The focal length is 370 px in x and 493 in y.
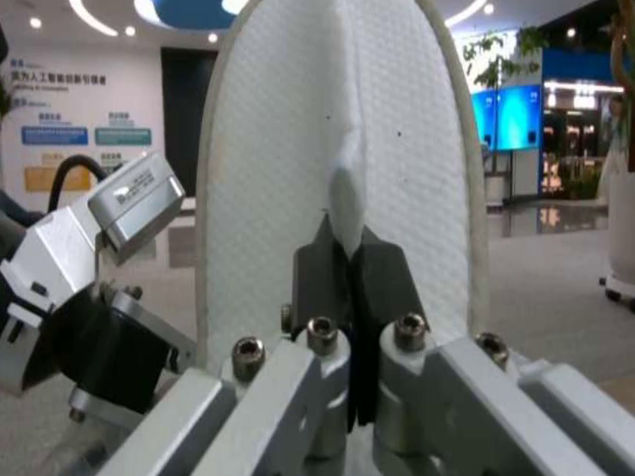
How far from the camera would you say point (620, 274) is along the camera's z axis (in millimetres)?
1730

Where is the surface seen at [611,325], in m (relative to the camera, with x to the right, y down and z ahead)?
(1.164, 0.260, 1.482)

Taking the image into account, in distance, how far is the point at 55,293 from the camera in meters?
0.161

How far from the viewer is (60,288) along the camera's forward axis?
16.1cm

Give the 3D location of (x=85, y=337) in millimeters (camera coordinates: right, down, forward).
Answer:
(-112, 36, 174)

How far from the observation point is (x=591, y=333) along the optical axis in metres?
1.412

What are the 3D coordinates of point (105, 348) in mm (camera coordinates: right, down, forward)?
(-103, 40, 175)

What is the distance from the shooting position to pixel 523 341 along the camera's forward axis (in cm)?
135.4

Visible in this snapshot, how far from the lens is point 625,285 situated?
1714 mm

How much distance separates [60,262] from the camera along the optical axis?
0.164 m

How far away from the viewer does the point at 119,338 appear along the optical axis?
0.177 meters

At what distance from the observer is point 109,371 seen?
177mm
